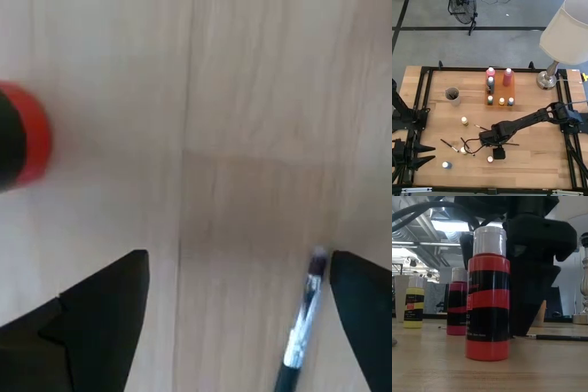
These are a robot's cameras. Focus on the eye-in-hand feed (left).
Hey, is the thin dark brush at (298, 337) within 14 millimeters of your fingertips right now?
no
